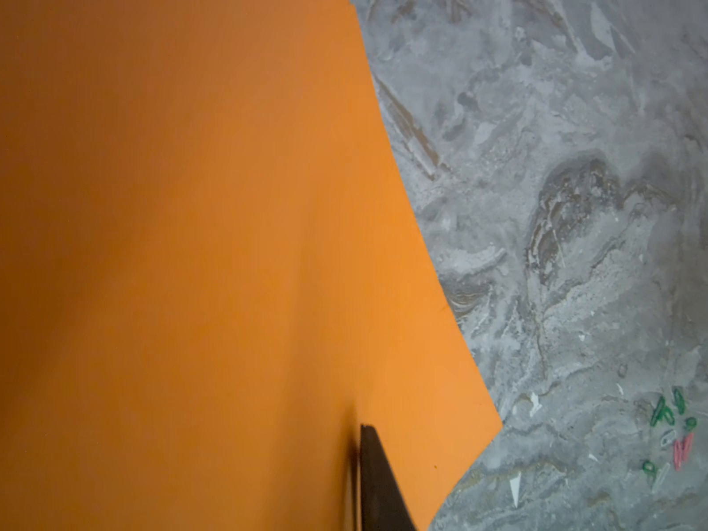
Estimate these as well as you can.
[request] Report the depth value at point (197,66). I need it in centimetres. Round it.
[reply] 10
[request] Which is closer to the camera if you compare point (299,451) and point (541,336)?
[reply] point (299,451)
[request] Which is at less depth: point (397,222) or point (582,18)?
[reply] point (397,222)
[request] Estimate the real-world distance between point (541,336) and point (582,18). I need it in centimetres. Round it.
[reply] 20
[request] Give the depth of point (344,162) relative to the camera. I need it in centimetres. Round it.
[reply] 12
[request] How far back from the lens is point (377,237) (centimetres)? Round it.
[reply] 13
[request] For the log: distance between point (197,66) and point (344,162) (centimetres)? Round it.
[reply] 6
